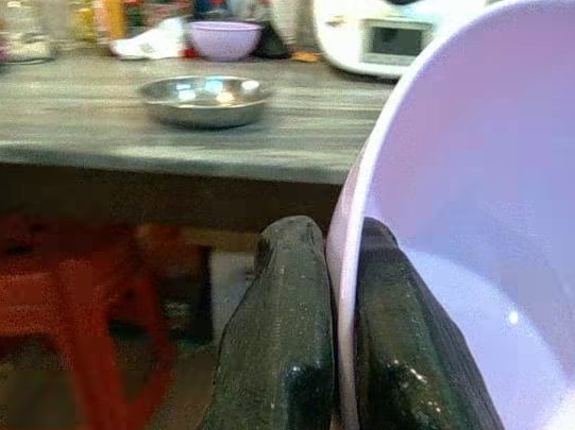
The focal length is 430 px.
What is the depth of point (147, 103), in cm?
45.9
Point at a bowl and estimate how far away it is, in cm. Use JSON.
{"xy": [221, 41], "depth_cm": 81.8}
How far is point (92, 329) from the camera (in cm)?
71.2
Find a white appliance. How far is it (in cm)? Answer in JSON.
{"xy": [377, 20], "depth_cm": 74.3}
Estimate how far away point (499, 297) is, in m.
0.14
